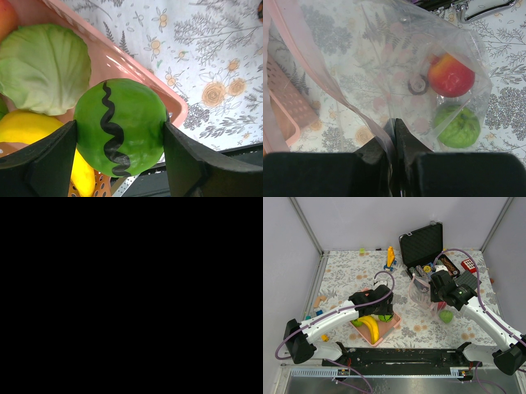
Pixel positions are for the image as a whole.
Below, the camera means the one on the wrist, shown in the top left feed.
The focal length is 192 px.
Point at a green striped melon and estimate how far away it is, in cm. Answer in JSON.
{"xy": [120, 122], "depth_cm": 12.5}
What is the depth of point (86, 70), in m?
0.20
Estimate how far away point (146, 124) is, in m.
0.13
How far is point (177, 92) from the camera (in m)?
0.30
